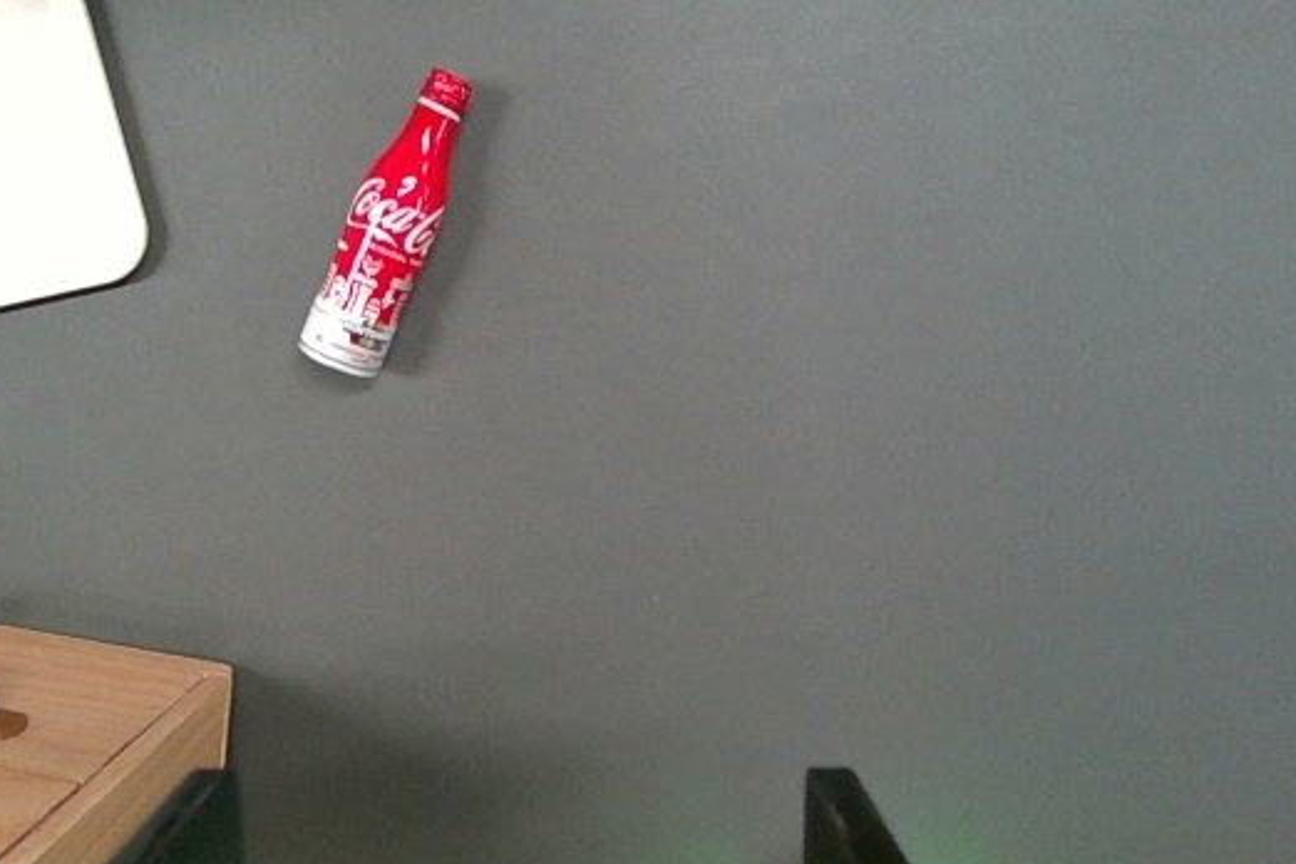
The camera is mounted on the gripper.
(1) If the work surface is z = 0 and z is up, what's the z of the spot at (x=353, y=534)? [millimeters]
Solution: 0 mm
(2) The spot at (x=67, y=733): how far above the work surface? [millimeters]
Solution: 120 mm
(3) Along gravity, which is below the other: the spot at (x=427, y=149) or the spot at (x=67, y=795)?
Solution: the spot at (x=427, y=149)
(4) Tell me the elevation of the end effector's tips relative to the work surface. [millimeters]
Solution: 479 mm
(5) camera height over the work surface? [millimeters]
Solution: 620 mm
